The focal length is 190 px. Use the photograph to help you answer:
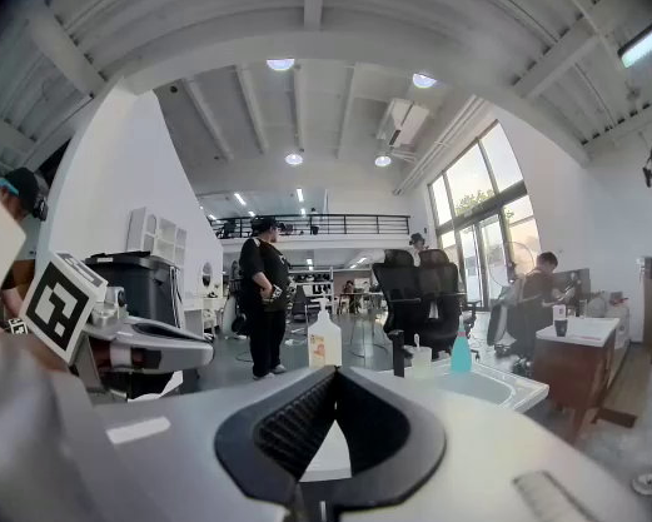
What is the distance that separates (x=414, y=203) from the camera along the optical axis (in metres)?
6.184

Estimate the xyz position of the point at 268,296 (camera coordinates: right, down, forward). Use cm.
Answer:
(-50.3, 30.0, 159.0)

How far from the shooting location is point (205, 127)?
184.35 inches

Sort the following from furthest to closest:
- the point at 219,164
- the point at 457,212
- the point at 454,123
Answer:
1. the point at 219,164
2. the point at 457,212
3. the point at 454,123

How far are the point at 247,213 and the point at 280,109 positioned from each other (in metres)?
4.365

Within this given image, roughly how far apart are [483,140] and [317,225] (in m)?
5.498

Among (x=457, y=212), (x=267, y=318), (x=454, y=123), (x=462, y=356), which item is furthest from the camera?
(x=457, y=212)

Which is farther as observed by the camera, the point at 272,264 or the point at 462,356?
the point at 272,264

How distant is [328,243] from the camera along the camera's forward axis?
618.8cm

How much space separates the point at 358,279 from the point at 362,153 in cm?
461.5

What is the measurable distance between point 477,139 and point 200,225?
21.907 ft

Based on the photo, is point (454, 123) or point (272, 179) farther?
point (272, 179)

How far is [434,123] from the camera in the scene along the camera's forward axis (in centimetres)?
421.4

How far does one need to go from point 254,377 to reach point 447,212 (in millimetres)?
6054

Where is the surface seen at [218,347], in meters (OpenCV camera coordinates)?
(-1.694, 1.314, 2.560)

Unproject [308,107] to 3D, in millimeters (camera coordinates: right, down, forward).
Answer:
(-561, -4491, 4711)

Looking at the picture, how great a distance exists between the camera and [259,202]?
295.49 inches

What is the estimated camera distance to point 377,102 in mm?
4288

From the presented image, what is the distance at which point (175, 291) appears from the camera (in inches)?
46.68

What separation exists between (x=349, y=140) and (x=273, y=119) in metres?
2.519

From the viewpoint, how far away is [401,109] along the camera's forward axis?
3851 mm

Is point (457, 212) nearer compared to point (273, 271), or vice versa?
point (273, 271)

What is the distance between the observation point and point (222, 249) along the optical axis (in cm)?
458.4
